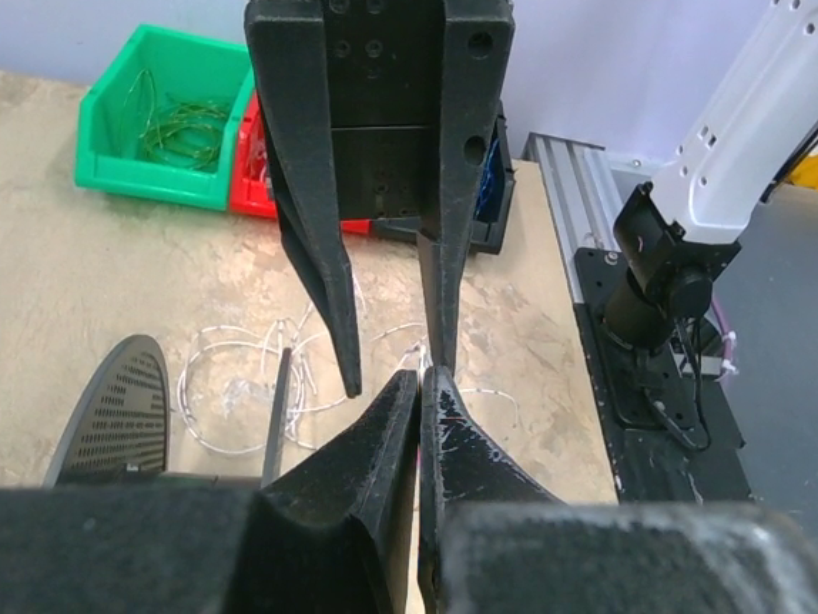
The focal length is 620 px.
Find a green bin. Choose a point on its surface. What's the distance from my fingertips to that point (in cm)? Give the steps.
Where the fingertips would meet: pixel (422, 381), depth ≈ 14.8 cm
Green bin: pixel (171, 69), depth ≈ 59.0 cm
Ahead = object depth − fingertip depth = 59.0 − 14.8 = 44.2 cm
Right of the fingertips ≈ -26.7 cm
Down from the fingertips ≈ -22.7 cm
Total distance = √(ahead² + right² + down²) = √(44.2² + (-26.7)² + (-22.7)²) = 56.4 cm
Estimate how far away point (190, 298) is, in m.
0.48
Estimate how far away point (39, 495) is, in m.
0.03
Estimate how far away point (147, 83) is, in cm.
57.4
